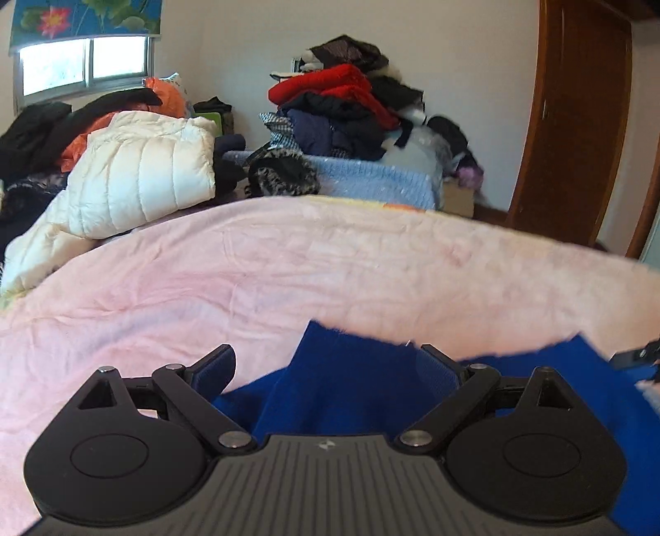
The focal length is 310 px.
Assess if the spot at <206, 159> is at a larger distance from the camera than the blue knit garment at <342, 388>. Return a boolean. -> True
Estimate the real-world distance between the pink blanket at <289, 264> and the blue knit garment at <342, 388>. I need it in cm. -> Approximately 18.2 centimeters.
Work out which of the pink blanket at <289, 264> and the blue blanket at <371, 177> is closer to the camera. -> The pink blanket is the nearer one.
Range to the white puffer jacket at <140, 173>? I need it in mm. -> It's about 416 millimeters away.
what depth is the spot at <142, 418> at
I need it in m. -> The depth is 0.060 meters.
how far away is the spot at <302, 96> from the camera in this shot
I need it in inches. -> It's 54.1 inches away.
